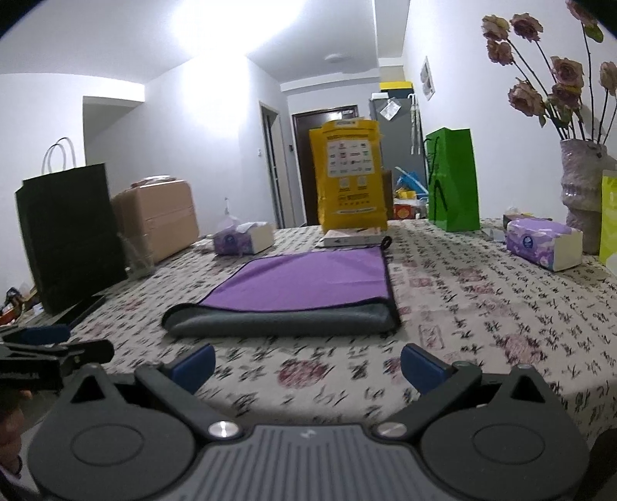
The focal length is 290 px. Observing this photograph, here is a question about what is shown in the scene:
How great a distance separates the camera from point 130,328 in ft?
1.221

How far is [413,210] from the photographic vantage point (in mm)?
2123

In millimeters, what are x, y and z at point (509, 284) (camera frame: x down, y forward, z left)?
(10, 343, -287)

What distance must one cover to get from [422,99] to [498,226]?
8.203ft

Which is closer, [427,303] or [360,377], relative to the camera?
[360,377]

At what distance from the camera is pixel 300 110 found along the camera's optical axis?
452.6 cm

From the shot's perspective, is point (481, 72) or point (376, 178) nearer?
point (376, 178)

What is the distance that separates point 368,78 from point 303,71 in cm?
113.5

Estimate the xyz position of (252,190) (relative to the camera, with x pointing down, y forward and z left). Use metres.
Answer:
(-1.016, 3.210, 0.691)

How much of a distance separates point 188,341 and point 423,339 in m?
0.270

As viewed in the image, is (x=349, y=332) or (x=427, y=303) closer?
(x=349, y=332)

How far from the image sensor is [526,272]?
14.44 inches

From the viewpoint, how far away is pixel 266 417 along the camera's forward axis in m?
0.199

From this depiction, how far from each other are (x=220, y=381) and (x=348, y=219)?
58.6 centimetres

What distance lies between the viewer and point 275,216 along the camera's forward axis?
3958mm

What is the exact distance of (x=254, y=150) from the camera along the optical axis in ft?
10.690

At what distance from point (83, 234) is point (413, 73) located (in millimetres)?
3328

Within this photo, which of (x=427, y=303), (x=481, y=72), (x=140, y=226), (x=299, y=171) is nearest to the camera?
(x=427, y=303)

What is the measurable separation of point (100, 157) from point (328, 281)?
4.556 meters

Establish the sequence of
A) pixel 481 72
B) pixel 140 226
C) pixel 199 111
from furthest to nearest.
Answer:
pixel 199 111 > pixel 481 72 > pixel 140 226

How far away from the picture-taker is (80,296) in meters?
0.526

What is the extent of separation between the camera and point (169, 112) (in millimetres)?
2813

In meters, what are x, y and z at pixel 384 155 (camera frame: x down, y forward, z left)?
(-1.417, 3.027, -0.848)
